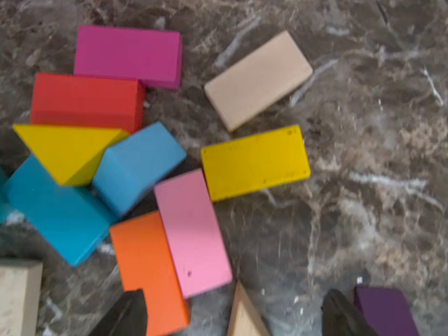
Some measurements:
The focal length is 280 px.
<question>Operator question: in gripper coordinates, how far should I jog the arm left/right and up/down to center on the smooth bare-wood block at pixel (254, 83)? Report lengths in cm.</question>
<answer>right 1.4 centimeters / up 4.5 centimeters</answer>
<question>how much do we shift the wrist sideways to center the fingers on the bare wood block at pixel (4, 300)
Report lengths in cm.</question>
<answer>left 12.3 centimeters</answer>
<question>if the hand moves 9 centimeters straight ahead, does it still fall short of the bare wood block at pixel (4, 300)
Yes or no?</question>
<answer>no</answer>
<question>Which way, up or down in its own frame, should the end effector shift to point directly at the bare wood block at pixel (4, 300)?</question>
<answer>down</answer>
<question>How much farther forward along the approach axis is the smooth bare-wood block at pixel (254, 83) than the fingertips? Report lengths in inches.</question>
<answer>3.9 inches</answer>
